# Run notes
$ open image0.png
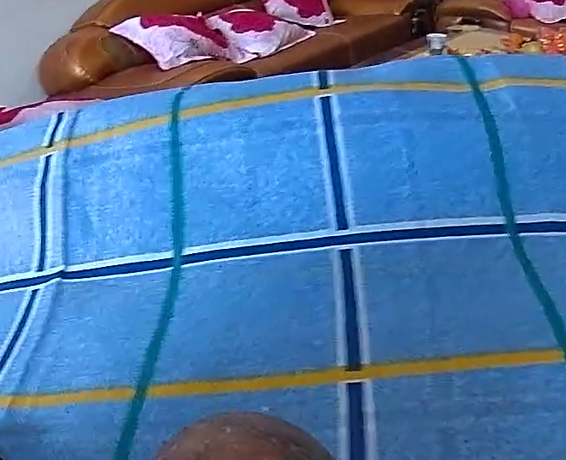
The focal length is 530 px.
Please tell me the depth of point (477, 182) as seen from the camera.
9.3 inches
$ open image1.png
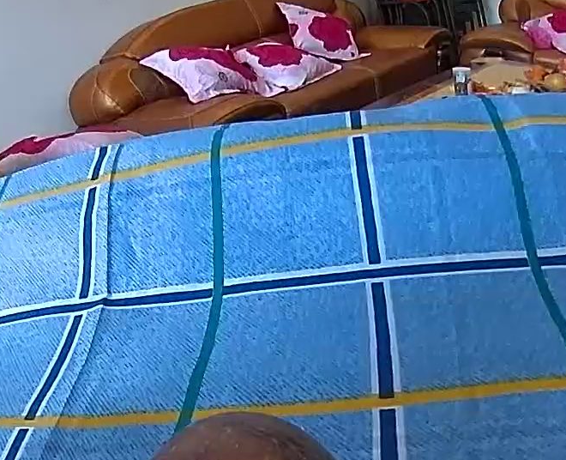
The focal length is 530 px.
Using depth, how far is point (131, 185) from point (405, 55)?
109.7 inches
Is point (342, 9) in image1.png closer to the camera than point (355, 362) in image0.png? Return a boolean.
false
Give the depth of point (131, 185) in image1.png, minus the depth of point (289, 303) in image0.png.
3.3 inches
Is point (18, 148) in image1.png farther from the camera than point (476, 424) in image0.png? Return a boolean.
true
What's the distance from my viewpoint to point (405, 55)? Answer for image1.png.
109.9 inches
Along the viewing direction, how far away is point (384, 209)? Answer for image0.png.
9.4 inches
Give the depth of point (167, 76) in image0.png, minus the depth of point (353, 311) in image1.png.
63.8 inches
